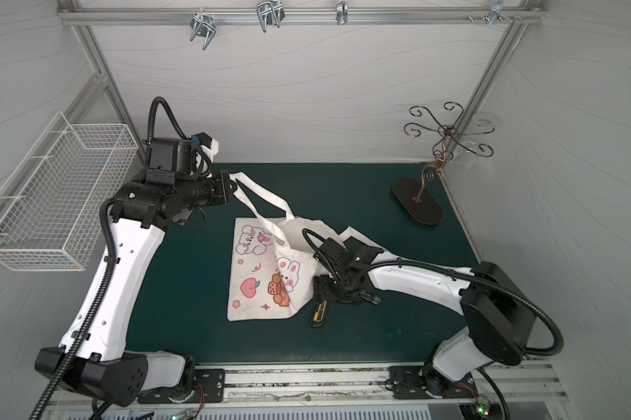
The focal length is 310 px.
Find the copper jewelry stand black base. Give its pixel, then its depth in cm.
(408, 193), 111.1 cm
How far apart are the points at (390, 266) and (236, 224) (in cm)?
59.5
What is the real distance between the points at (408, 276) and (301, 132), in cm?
77.1
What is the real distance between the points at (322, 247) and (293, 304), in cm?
22.6
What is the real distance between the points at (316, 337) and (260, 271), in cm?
24.4
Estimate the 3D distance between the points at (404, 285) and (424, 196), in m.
0.628
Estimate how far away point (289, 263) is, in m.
0.809
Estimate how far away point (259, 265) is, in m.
0.943
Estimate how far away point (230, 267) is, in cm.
95.2
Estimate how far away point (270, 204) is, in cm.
79.7
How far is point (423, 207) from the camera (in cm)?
108.4
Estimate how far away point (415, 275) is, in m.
0.540
